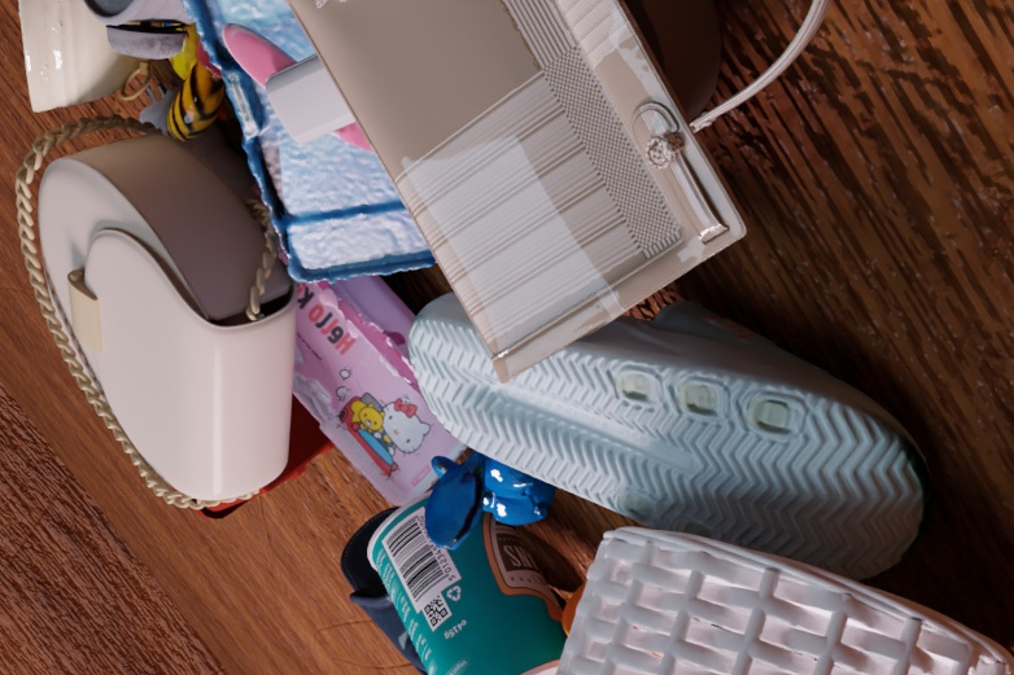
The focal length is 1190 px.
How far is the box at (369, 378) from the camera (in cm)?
75.4
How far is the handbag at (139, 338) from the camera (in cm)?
75.6
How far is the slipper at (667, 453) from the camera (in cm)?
53.0
